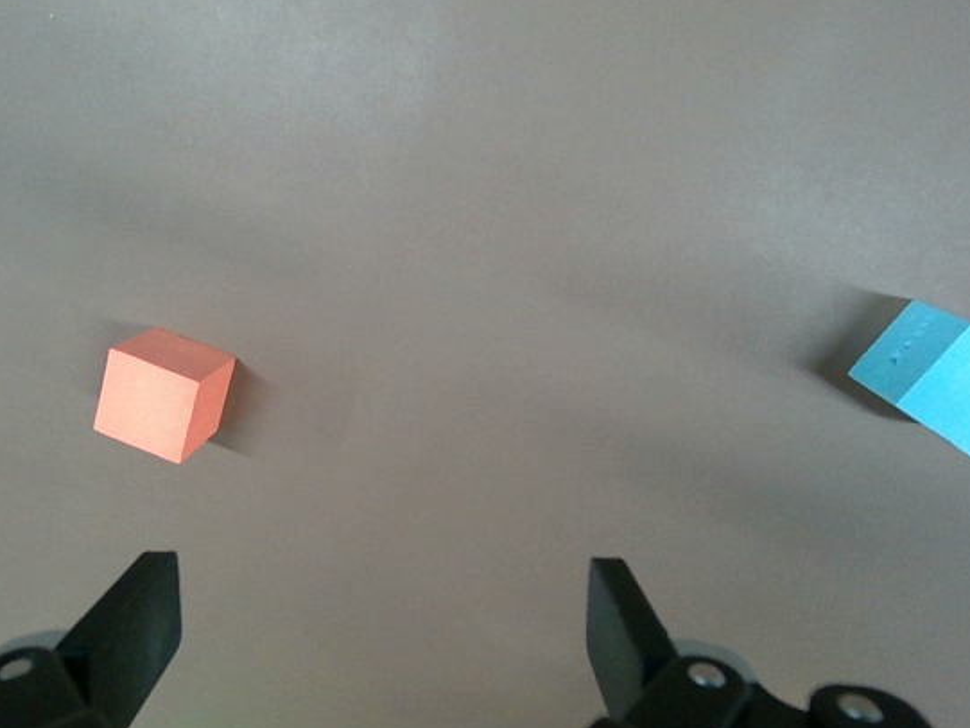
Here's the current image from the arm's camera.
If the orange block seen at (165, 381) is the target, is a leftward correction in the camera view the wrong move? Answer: No
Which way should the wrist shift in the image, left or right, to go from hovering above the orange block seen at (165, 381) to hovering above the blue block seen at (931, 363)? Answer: Right
